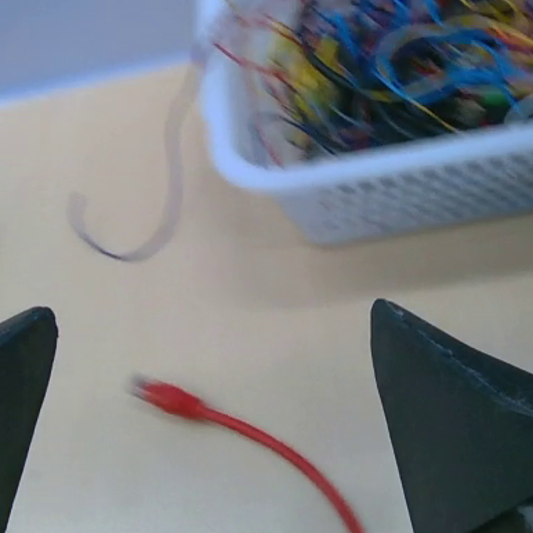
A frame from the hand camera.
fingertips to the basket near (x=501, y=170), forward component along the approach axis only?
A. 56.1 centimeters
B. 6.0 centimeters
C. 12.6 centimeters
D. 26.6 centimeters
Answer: C. 12.6 centimeters
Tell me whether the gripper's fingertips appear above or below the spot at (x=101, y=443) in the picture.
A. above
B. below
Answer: A. above
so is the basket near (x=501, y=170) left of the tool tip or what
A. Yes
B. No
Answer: B. No
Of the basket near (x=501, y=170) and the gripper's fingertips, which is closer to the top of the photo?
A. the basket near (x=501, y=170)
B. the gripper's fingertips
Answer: A. the basket near (x=501, y=170)
